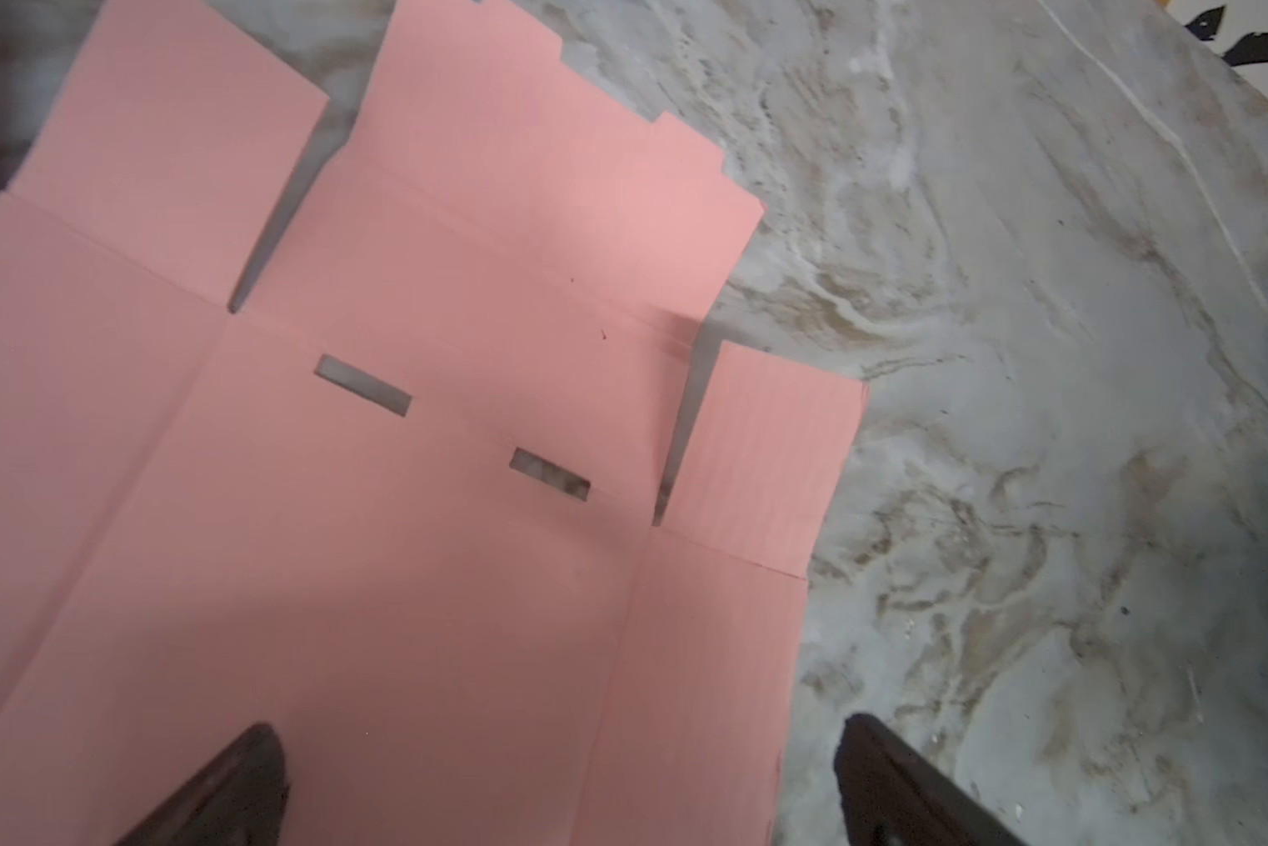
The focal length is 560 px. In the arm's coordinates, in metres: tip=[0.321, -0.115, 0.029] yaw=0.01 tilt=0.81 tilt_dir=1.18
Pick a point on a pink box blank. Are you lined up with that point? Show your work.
Pink box blank: pixel (376, 561)
Going straight down, the gripper lands at: (519, 740)
Gap right in the image ≈ -0.030 m
Gap up in the image ≈ 0.031 m
Image right, in the arm's axes = (cos(yaw), sin(yaw)) = (cos(0.01), sin(0.01)) = (1.000, 0.010)
Image up, in the arm's axes = (-sin(yaw), cos(yaw)) = (-0.010, 1.000)
Move = gap right · image right + gap up · image up = -0.030 · (1.000, 0.010) + 0.031 · (-0.010, 1.000) = (-0.030, 0.031) m
Goal = tip + move = (0.321, -0.115) + (-0.030, 0.031) = (0.291, -0.084) m
Length of the move = √((-0.030)² + 0.031²) = 0.043 m
Lined up (within 0.02 m)? 0.043 ≥ 0.02, so no
